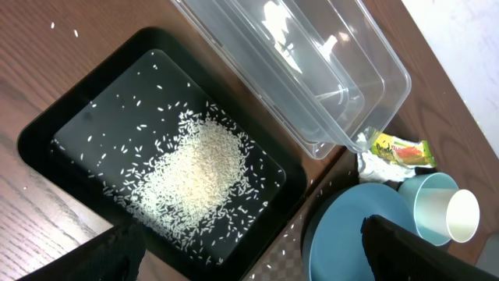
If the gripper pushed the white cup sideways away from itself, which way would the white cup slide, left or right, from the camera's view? right
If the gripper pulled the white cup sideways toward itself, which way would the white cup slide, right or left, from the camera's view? left
